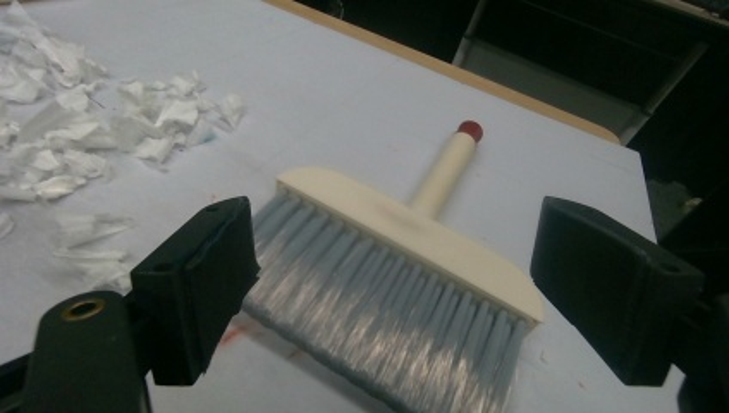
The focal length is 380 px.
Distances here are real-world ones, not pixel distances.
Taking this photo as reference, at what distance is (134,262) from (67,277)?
0.088 feet

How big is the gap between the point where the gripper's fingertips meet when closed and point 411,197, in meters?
0.15

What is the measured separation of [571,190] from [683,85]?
4.922 feet

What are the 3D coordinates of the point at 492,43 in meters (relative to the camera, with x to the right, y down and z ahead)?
(0.527, -0.665, 1.524)

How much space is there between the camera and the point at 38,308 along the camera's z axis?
15.7cm

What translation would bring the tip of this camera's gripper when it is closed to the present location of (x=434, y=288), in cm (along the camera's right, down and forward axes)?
(2.8, 3.7, 8.6)

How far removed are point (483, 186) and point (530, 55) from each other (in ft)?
4.74

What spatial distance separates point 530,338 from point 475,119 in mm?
234

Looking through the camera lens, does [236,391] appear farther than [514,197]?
No

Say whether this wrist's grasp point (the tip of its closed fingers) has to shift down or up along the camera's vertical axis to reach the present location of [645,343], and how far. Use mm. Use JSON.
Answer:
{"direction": "down", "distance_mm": 18}

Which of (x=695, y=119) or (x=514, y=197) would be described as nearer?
(x=514, y=197)

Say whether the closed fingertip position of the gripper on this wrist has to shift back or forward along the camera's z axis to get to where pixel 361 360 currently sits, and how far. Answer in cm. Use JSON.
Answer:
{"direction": "forward", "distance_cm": 5.2}

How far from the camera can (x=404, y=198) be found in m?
0.26

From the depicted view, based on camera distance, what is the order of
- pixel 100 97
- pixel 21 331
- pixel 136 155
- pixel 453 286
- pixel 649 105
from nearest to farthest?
pixel 21 331
pixel 453 286
pixel 136 155
pixel 100 97
pixel 649 105

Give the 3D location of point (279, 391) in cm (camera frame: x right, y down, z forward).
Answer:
(-3.5, 7.7, 15.5)

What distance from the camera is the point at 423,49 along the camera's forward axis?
171.3 centimetres

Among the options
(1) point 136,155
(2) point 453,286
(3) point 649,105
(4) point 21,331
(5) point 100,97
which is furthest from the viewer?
(3) point 649,105

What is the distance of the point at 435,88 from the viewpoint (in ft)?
1.32

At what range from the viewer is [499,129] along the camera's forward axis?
0.37 m

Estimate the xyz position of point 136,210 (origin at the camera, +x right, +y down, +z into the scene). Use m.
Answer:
(-0.125, 0.003, 0.204)

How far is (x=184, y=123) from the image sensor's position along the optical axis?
26.0cm

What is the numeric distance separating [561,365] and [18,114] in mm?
354

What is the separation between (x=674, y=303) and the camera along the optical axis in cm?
6.4

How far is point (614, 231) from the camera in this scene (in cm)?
7.5

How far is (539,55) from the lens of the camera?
1.47m

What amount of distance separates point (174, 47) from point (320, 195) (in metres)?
0.24
